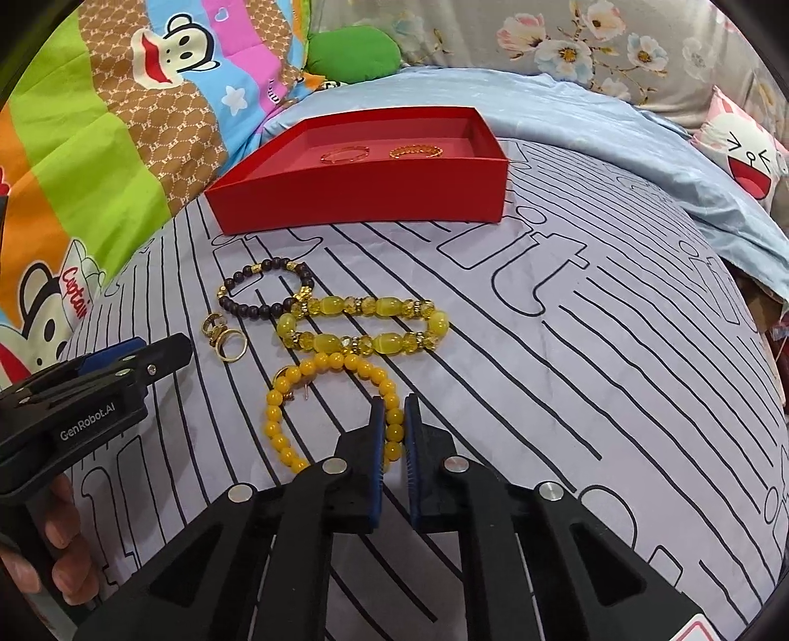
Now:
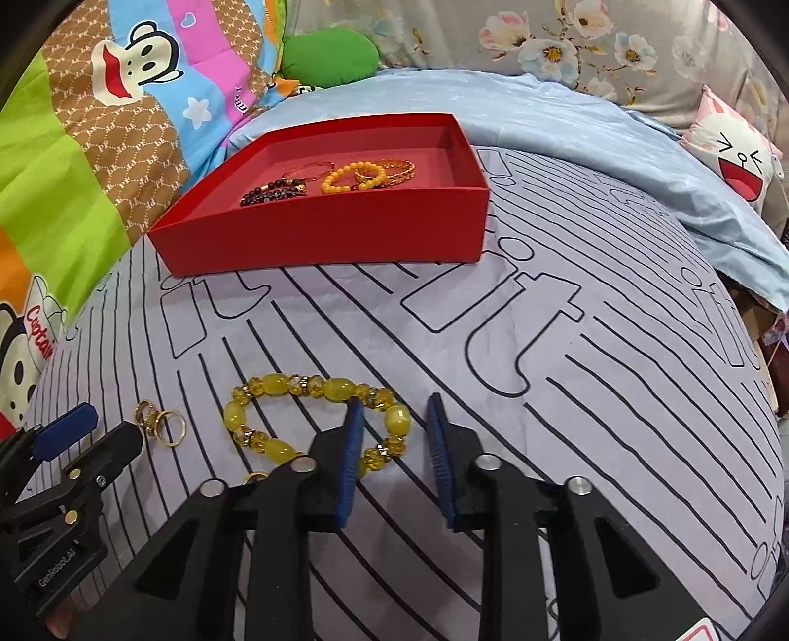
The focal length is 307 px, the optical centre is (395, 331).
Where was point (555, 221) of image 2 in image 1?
[565, 197]
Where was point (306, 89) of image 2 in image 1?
[332, 84]
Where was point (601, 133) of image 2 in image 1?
[611, 128]
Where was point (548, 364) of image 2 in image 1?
[559, 296]
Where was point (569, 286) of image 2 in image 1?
[577, 244]
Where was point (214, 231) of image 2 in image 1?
[272, 190]
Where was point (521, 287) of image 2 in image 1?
[536, 242]
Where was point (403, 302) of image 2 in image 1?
[439, 248]
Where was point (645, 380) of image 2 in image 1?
[644, 316]
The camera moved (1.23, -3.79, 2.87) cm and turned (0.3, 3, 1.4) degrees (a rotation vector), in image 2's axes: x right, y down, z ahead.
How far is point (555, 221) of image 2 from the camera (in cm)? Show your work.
In image 1: (565, 197)
Lens distortion: too large to triangulate
Depth by eye ≈ 21.2 cm
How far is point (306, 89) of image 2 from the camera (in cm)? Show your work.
In image 1: (332, 84)
Lens distortion: too large to triangulate
Depth by eye ≈ 67.8 cm
